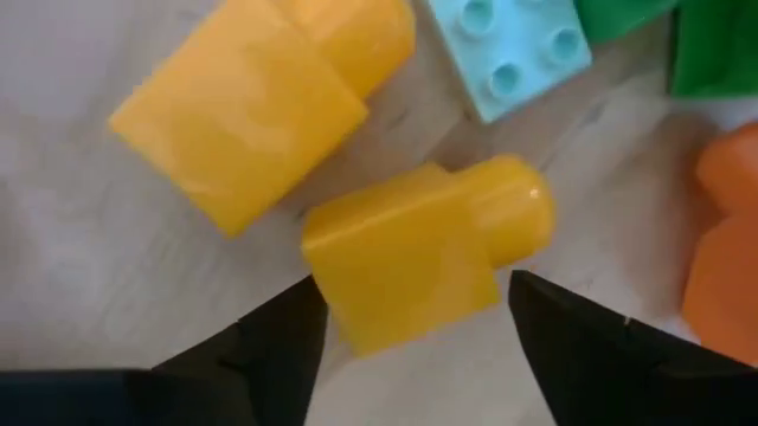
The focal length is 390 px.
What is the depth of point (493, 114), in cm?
10.5
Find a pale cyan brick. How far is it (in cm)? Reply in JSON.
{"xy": [509, 47], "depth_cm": 10.0}
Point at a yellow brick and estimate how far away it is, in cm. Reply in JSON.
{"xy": [421, 249], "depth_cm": 8.6}
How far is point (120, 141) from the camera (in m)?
0.104
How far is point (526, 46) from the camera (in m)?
0.100
